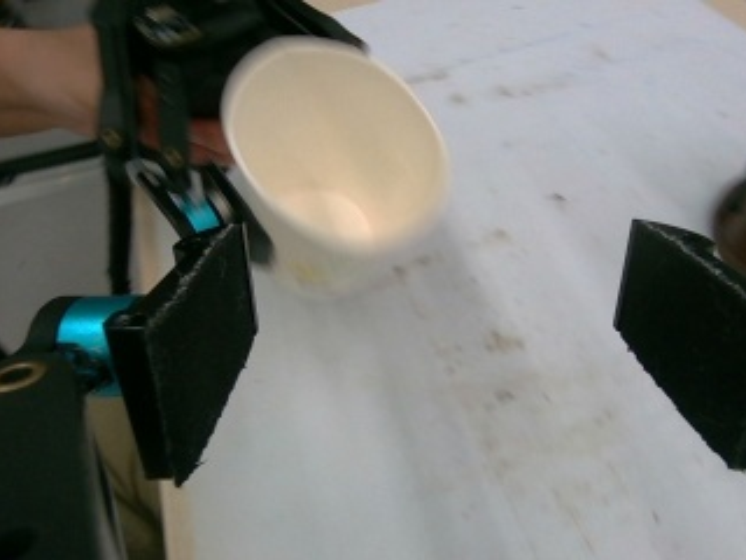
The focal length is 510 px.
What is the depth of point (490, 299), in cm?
29.2
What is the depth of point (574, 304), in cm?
28.6
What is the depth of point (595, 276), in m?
0.296
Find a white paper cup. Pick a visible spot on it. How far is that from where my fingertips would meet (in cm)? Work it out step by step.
Where the fingertips would meet: at (435, 309), depth: about 11.2 cm
White paper cup: at (339, 171), depth: about 18.9 cm
Ahead = object depth - fingertip depth = 18.9 - 11.2 = 7.7 cm
Right of the fingertips: about -3.0 cm
Down from the fingertips: about -4.7 cm
Distance = sqrt(ahead^2 + right^2 + down^2) = sqrt(7.7^2 + (-3.0)^2 + (-4.7)^2) = 9.5 cm
